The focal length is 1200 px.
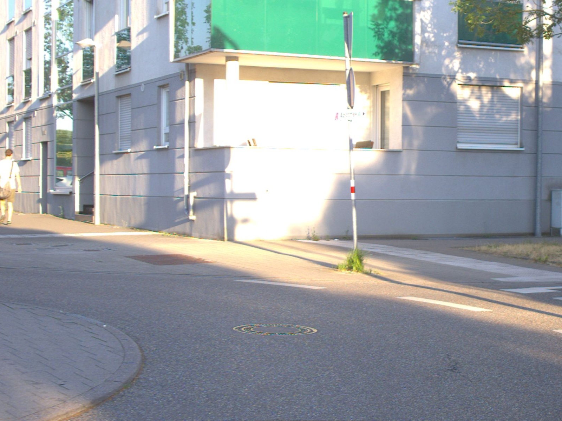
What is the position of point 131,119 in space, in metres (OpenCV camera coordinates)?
(-3.65, -2.21, 29.35)

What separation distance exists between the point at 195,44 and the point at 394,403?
51.6ft

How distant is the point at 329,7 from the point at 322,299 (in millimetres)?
9224

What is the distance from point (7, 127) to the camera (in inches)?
1705

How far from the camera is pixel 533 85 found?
84.2ft

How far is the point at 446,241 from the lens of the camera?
976 inches

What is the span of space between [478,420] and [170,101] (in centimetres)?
1930

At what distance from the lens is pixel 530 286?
16.8 metres

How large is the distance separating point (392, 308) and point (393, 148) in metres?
12.0

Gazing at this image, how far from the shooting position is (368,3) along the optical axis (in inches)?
912

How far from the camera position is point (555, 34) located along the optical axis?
21.0 meters

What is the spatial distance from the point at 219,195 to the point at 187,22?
3.43 meters

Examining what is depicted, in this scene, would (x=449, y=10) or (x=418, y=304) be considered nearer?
(x=418, y=304)

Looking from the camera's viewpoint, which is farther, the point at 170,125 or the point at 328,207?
the point at 170,125

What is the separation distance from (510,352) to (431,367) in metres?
1.29

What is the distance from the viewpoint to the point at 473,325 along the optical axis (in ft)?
41.0

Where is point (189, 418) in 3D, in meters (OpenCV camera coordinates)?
(-0.58, 1.33, 7.74)

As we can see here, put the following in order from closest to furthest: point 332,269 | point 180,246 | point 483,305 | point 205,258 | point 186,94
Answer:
point 483,305 < point 332,269 < point 205,258 < point 180,246 < point 186,94

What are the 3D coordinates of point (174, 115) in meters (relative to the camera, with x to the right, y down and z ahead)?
(-2.33, -2.07, 26.32)

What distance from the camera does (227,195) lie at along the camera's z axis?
22.9 m

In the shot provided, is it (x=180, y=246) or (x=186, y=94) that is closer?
(x=180, y=246)

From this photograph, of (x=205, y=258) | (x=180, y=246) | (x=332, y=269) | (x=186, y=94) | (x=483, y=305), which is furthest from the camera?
(x=186, y=94)

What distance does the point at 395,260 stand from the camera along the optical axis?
20.3 metres
